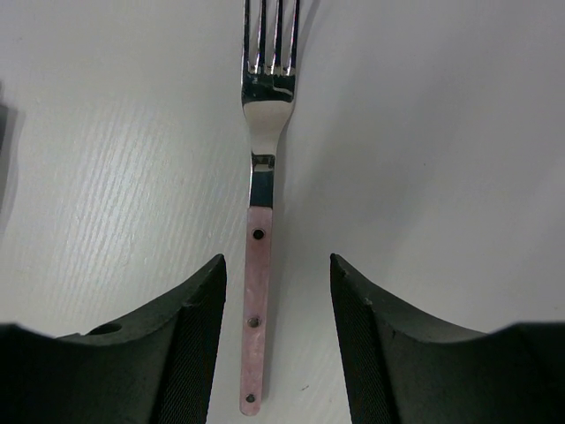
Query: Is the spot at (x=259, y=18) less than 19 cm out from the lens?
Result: yes
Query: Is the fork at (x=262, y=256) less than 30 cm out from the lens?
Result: yes
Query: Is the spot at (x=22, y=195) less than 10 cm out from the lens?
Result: no
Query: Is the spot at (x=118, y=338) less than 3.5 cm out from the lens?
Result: no
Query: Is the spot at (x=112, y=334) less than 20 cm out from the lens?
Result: yes
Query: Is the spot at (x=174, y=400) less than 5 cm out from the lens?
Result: no
